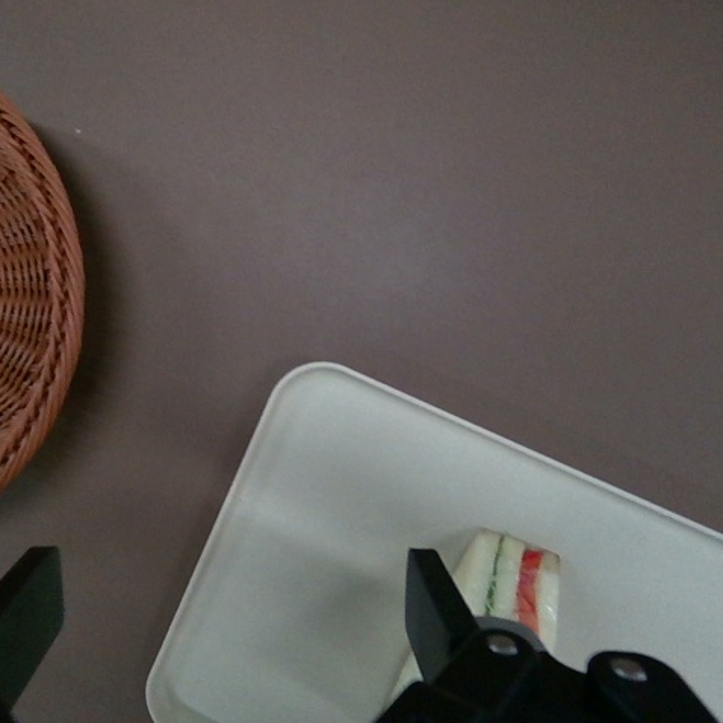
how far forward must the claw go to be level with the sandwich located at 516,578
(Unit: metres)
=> 0.140 m
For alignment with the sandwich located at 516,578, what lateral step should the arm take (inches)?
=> right by 5.5 in
